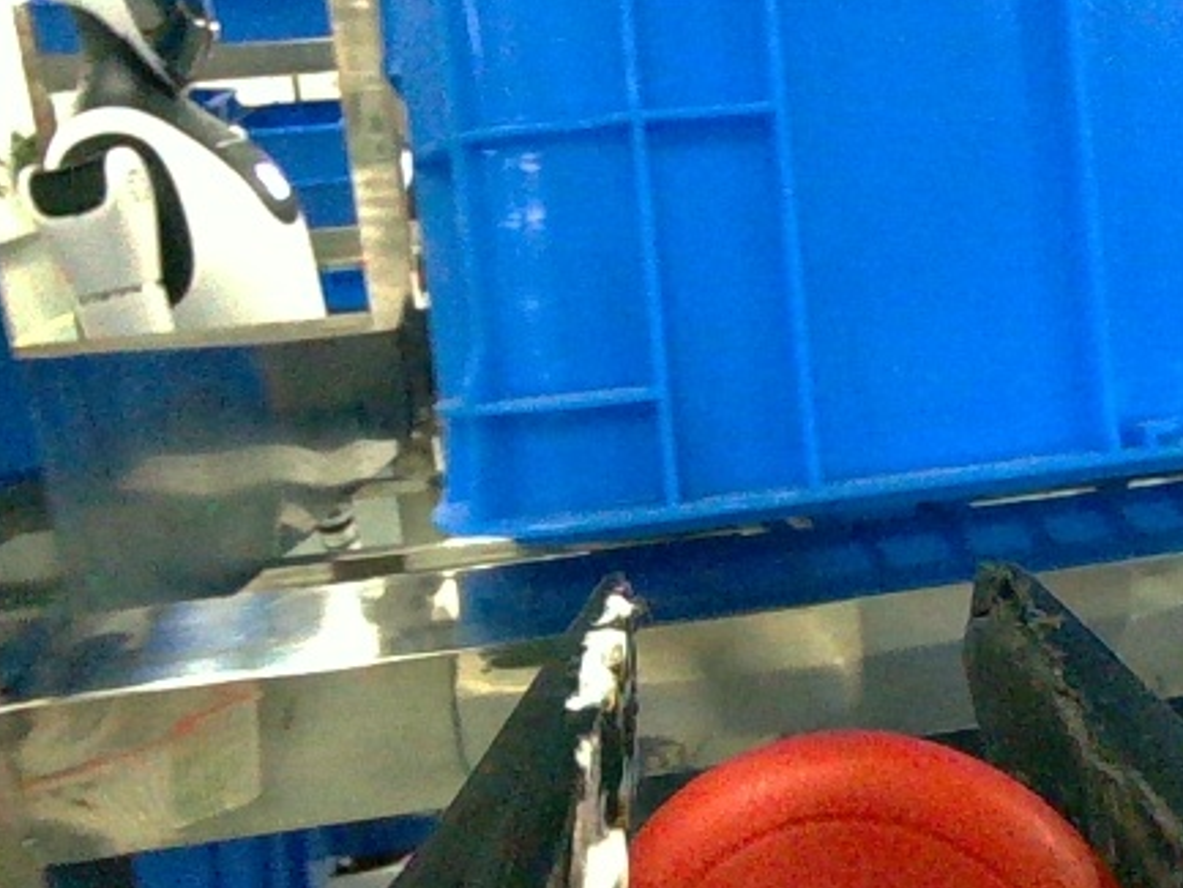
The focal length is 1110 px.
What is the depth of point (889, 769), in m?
0.073
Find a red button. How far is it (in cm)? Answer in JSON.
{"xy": [867, 870], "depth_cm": 7.0}
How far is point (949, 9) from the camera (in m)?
0.223
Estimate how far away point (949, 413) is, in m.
0.227
